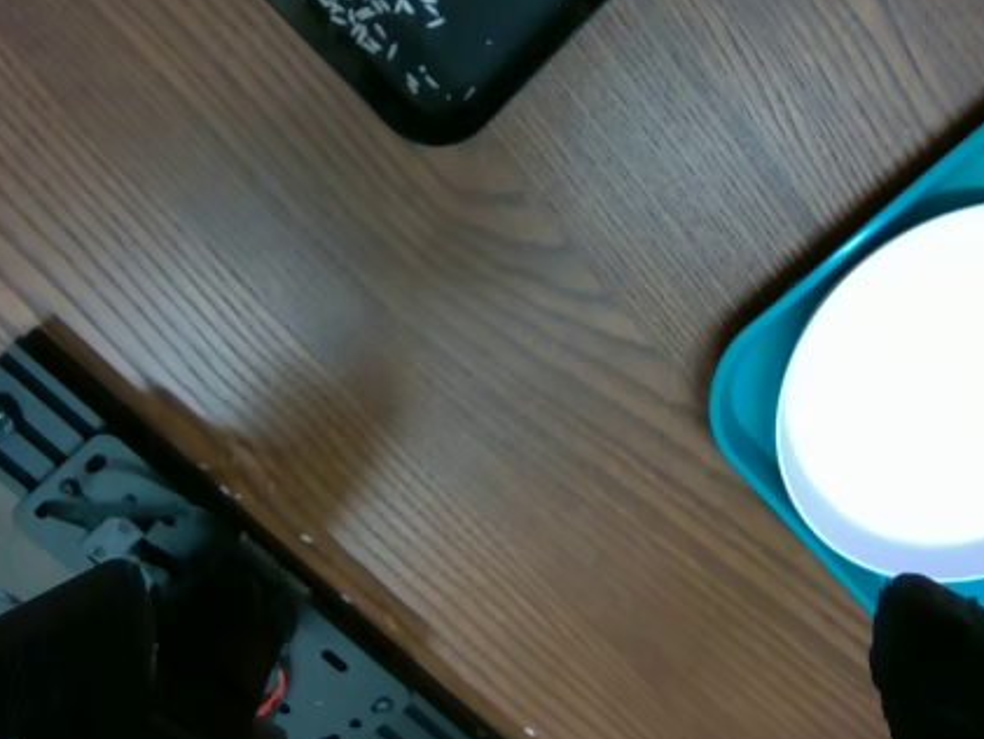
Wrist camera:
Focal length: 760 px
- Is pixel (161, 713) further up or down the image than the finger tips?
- down
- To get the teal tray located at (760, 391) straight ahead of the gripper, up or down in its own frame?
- down
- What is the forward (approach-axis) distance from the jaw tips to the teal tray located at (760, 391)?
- around 238 mm
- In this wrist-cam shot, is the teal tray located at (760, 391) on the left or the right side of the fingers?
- right
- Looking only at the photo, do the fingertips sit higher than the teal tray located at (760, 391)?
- no
